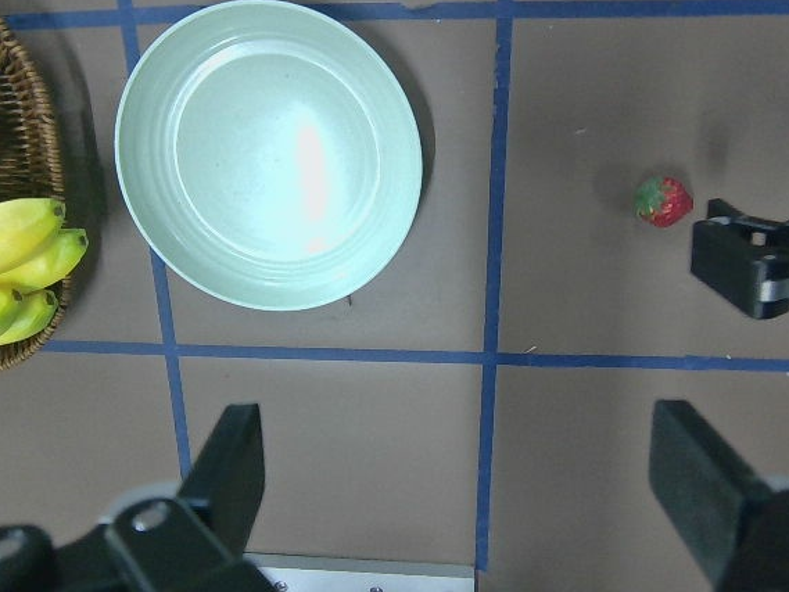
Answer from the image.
how far from the small red strawberry at x=664, y=203 are the gripper tips right now
Report lengths in meters.
It's 0.287 meters.

